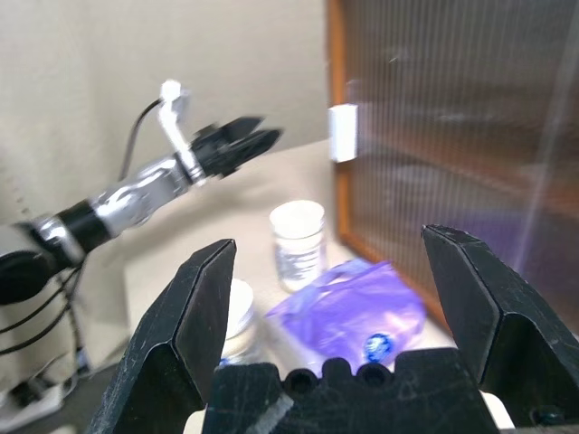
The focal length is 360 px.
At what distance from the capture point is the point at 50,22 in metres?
0.630

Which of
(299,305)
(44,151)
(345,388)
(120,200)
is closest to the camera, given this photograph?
(345,388)

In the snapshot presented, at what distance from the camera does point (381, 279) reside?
28.0cm

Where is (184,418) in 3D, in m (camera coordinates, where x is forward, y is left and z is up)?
(0.073, 0.021, -0.042)

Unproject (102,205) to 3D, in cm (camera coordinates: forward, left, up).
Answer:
(38.4, 20.0, 1.4)

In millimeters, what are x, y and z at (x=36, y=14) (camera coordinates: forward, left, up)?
(615, 441, 365)

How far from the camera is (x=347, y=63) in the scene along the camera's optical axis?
14.56 inches

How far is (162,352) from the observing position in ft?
0.215

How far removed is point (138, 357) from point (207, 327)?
2.0 centimetres

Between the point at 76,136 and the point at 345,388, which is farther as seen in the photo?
the point at 76,136

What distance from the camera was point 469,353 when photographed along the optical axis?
7.7 cm

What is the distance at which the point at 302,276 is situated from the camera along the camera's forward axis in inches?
15.03

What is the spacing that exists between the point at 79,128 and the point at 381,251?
66.3 cm

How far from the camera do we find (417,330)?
11.00 inches

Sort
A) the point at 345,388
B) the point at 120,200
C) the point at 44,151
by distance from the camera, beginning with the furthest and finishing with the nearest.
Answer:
the point at 44,151
the point at 120,200
the point at 345,388

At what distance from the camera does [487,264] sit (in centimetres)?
7.8

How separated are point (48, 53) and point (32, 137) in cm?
16.6

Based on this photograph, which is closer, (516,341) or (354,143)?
(516,341)

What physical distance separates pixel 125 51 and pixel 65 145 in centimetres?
22.8

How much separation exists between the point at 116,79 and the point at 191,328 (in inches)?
30.92

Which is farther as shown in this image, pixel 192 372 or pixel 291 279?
pixel 291 279

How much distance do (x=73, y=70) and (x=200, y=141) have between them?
443 mm

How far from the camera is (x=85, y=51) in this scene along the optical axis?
26.55 inches
